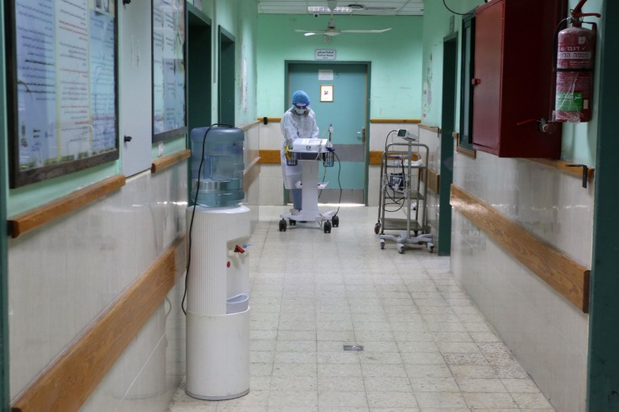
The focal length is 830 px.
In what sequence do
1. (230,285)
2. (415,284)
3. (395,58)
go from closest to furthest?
(230,285) < (415,284) < (395,58)

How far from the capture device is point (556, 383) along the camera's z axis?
172 inches

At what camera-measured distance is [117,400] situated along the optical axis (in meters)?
3.26

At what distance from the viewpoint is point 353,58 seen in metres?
13.0

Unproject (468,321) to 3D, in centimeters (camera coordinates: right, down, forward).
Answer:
(120, 87, 626)

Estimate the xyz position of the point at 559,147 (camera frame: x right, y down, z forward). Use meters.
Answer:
(1.30, -0.30, 4.30)

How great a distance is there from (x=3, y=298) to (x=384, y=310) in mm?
4780

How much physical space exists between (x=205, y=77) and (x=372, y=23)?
23.6 ft

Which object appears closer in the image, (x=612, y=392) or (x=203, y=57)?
(x=612, y=392)

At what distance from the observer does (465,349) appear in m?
5.53

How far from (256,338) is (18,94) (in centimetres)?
383

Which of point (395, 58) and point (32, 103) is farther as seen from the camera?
point (395, 58)

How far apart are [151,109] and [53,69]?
1554mm

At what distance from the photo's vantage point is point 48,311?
2378 millimetres

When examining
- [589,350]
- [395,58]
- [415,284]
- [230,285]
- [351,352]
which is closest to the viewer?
[589,350]

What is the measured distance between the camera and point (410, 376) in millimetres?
4964

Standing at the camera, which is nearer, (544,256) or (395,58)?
(544,256)

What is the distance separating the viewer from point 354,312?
6.47 m

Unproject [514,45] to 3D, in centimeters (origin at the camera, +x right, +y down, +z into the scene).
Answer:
(104, -81, 419)

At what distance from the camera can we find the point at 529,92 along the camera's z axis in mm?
4200

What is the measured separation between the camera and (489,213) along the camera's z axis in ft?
19.6

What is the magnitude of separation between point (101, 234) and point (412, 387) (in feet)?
7.96

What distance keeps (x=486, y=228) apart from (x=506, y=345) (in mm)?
924
